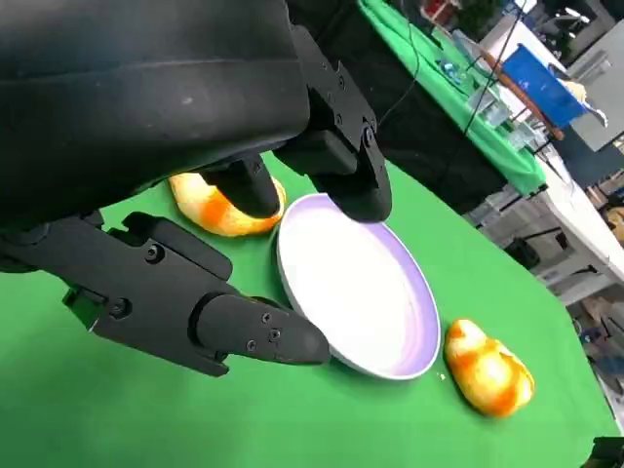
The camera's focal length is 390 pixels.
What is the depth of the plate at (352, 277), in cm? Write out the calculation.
Real size ≈ 18.6 cm
Edges: (290, 208), (427, 368)
Size in pixels = sqrt((427 - 290)^2 + (368 - 208)^2) = 211 px
Distance from the camera = focal length * real size / size in pixels = 390 * 18.6 / 211 = 34.4 cm
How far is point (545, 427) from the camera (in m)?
0.42
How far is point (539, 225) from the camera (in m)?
2.72
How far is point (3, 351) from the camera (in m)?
0.18
